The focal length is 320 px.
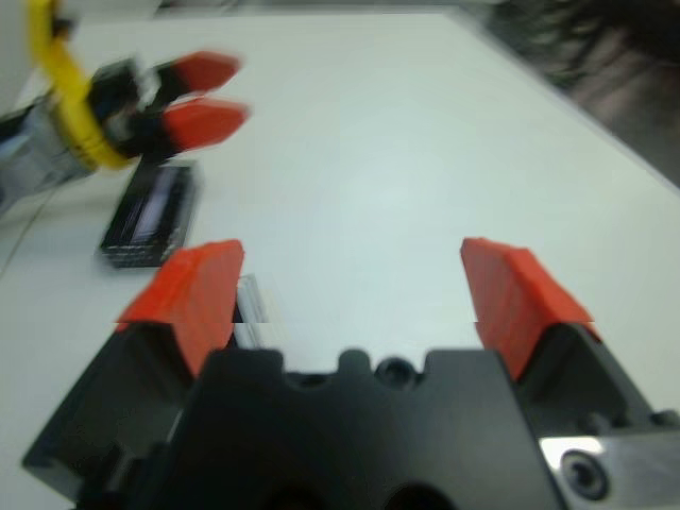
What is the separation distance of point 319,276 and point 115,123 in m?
0.185

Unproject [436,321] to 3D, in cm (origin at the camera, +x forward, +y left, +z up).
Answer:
(25.9, -7.0, -3.8)

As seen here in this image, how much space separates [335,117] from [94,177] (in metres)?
0.282

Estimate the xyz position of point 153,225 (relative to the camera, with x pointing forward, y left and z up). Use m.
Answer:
(0.252, 0.157, 0.039)

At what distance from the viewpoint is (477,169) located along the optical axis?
389mm

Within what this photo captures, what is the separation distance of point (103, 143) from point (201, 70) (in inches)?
3.70

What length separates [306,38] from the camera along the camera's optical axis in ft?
1.843

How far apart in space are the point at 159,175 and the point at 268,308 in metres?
0.162

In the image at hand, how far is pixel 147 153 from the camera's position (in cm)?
23.8

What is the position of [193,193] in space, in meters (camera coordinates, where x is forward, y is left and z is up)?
(0.296, 0.146, 0.076)

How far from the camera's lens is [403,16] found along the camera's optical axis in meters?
0.685

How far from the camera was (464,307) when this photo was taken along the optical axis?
0.887ft

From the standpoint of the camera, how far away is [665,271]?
1.066ft

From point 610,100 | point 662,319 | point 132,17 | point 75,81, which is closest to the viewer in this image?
point 75,81

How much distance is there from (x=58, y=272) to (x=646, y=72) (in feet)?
10.711

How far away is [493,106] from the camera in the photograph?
1.610 feet

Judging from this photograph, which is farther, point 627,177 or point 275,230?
point 627,177

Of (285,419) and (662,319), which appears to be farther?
(662,319)

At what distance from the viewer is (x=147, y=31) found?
52.4cm

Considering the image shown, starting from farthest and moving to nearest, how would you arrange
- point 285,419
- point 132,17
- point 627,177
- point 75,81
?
point 132,17, point 627,177, point 75,81, point 285,419

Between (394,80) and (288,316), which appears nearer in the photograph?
(288,316)

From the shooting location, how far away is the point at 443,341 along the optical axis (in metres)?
0.249

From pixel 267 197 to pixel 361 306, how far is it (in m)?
0.153
